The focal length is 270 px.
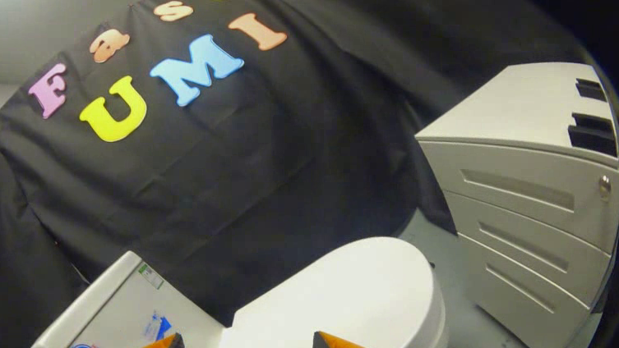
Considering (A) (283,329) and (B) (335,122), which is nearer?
(A) (283,329)

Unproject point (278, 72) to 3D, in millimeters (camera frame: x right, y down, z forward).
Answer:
(-112, -519, 1113)

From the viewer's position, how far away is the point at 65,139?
2.948 ft

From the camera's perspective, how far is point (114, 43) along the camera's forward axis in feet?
3.35

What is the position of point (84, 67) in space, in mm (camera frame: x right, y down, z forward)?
(-1128, -773, 979)

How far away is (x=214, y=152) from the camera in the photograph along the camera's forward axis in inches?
40.94

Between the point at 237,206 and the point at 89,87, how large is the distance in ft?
3.49

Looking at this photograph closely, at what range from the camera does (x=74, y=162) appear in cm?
89.2

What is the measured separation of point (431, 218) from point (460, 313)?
0.52 m

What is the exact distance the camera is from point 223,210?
40.59 inches

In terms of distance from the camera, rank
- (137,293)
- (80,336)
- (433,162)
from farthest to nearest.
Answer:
1. (433,162)
2. (137,293)
3. (80,336)

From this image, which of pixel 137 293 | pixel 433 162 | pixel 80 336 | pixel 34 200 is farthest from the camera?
pixel 34 200

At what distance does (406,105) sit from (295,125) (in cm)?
46.8

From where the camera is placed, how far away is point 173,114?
3.365 feet

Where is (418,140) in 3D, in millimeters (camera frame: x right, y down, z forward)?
(192, -74, 446)

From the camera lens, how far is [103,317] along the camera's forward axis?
9.73 inches

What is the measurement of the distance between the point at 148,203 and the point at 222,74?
71.8 cm

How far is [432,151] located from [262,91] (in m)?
0.86

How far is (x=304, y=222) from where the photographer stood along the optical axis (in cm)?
109.9

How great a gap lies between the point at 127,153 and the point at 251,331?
1006 mm

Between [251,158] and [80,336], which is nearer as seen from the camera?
[80,336]

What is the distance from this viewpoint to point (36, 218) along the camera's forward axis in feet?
2.44
